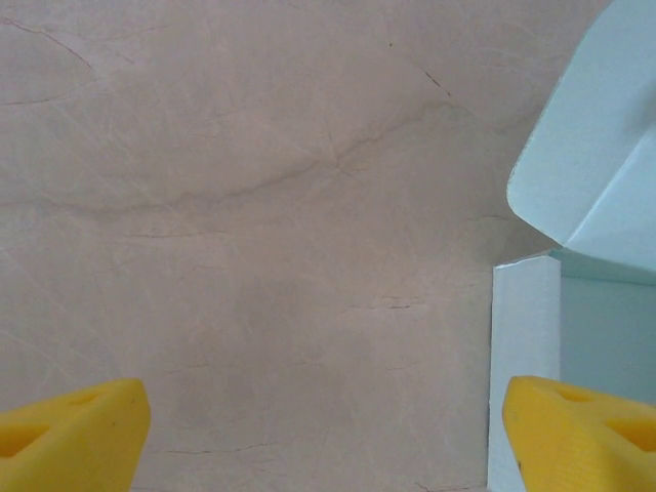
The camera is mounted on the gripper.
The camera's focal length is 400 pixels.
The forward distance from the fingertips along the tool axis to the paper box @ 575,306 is 94 mm.
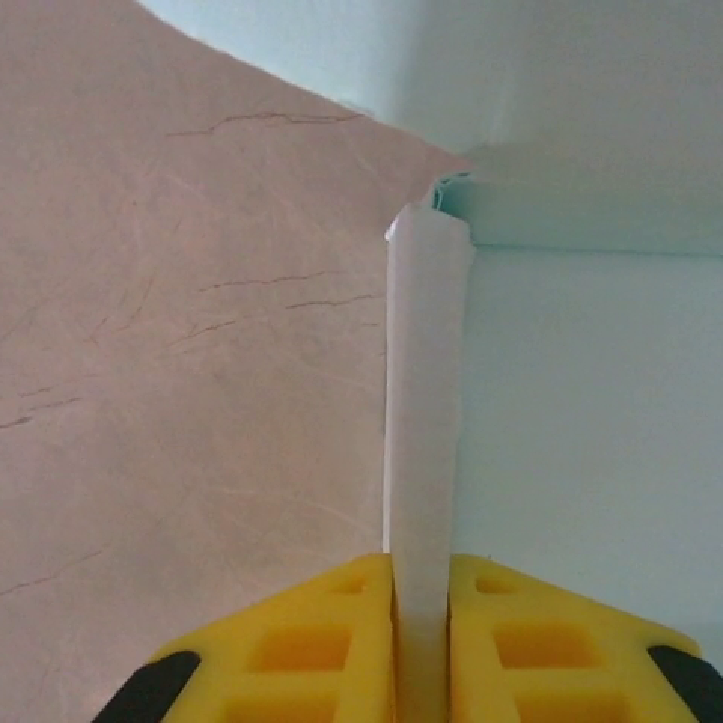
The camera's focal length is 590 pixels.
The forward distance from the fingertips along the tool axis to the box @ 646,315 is 41 mm.
